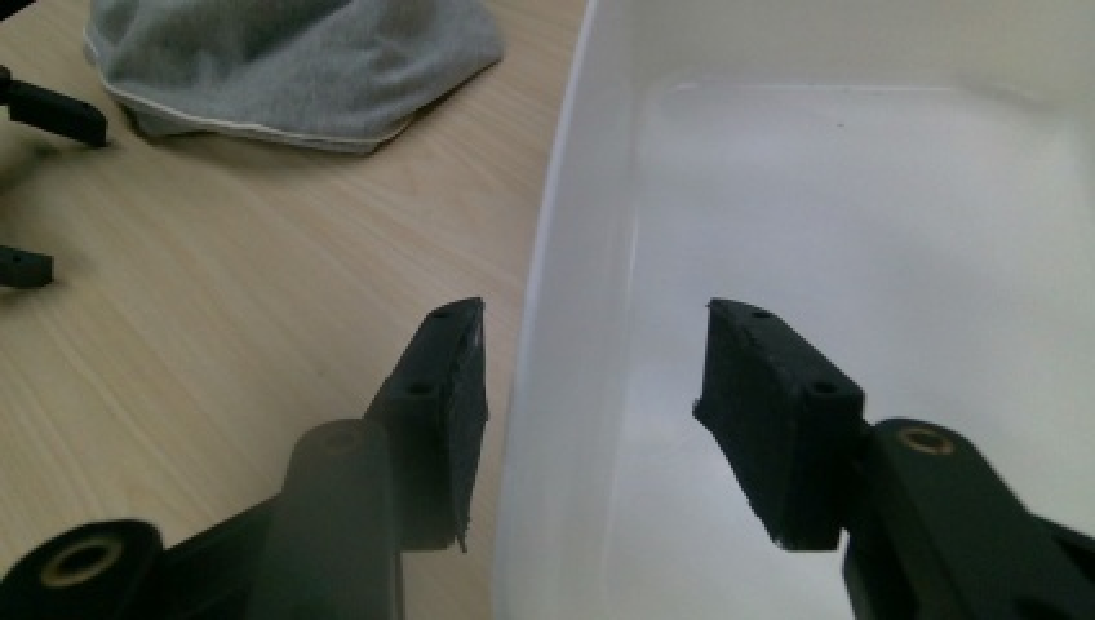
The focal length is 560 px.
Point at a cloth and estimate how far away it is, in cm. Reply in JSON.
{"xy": [298, 60], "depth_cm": 26.6}
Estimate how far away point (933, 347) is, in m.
0.202
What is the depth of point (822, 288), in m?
0.218
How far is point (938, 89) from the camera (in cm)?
25.8
